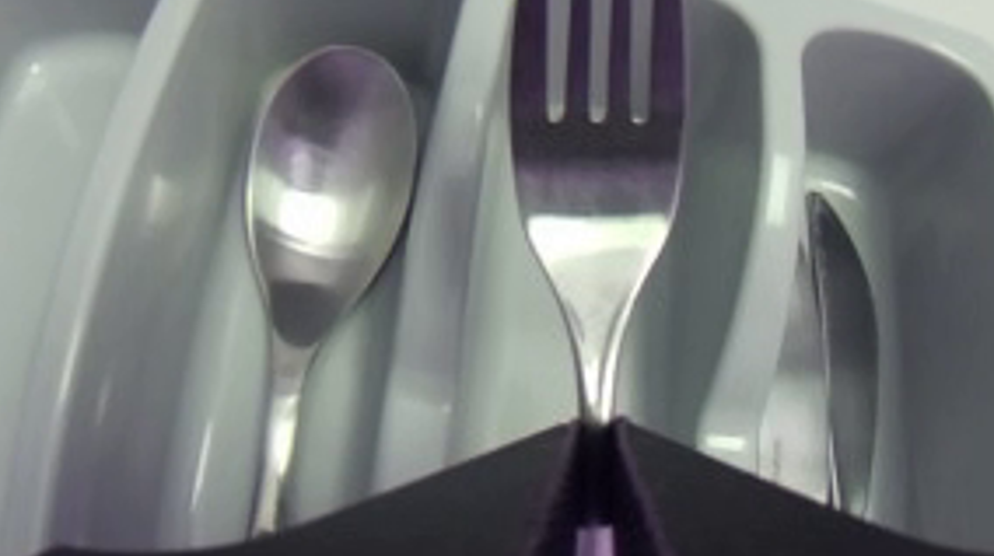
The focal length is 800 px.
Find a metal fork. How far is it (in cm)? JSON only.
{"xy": [593, 148], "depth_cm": 10.7}
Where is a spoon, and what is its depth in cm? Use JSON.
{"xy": [337, 127], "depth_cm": 17.6}
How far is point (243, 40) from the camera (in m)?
0.168
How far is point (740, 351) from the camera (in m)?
0.158
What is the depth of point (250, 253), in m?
0.174
